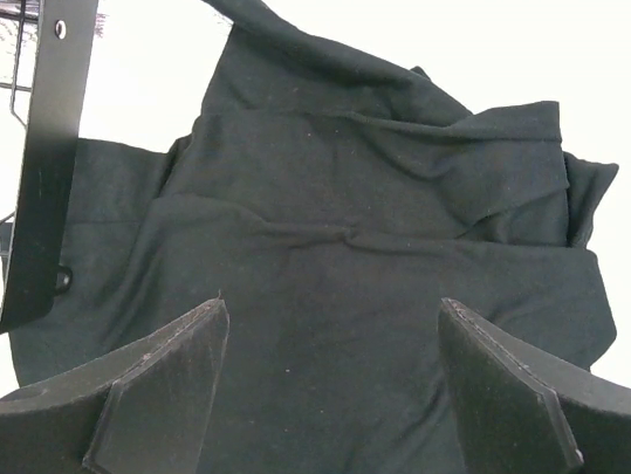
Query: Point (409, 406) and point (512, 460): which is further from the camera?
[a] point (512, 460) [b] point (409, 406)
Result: [b]
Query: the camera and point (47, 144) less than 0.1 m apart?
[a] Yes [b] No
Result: [b]
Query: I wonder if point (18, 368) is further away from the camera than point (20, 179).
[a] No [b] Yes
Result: [b]
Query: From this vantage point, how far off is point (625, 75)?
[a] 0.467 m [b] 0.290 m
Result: [b]
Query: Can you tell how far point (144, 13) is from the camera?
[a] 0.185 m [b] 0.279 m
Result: [b]
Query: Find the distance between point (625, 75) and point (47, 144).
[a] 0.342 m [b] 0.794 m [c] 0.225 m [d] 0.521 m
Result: [a]
